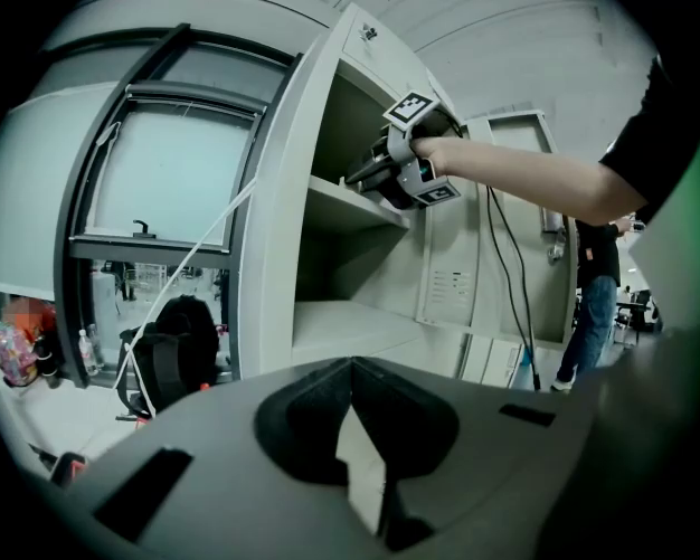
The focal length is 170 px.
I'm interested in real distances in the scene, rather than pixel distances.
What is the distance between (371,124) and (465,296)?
16.75 inches

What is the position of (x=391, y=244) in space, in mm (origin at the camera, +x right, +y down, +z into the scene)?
(100, -85, 391)

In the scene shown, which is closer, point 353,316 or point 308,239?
point 353,316

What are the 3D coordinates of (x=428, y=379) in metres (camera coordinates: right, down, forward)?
(0.039, 0.050, 0.073)

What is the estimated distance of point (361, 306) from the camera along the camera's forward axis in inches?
16.89

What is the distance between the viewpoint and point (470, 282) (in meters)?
0.25

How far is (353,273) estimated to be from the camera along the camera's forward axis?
501 millimetres

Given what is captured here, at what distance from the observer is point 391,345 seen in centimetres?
25.2

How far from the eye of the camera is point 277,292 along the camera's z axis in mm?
141

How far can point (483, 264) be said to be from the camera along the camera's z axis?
0.755 ft

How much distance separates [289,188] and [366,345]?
0.668 feet

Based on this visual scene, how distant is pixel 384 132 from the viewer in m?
0.20

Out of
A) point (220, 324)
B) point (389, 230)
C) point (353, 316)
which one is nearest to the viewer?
point (353, 316)

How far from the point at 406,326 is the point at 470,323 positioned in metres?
0.11

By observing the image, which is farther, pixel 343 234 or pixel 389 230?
pixel 343 234

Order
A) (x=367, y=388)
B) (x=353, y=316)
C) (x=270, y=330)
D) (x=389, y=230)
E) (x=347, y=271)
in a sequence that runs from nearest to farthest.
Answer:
(x=367, y=388) < (x=270, y=330) < (x=353, y=316) < (x=389, y=230) < (x=347, y=271)

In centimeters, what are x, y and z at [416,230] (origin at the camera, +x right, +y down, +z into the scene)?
(14.2, -10.5, 33.8)

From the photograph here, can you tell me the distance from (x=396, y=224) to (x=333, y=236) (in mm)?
291

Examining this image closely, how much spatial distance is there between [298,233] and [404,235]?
0.28 m

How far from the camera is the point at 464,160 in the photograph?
0.530 ft

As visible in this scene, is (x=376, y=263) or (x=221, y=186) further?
(x=221, y=186)

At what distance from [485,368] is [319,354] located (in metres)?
0.88

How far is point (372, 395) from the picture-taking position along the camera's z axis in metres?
0.09
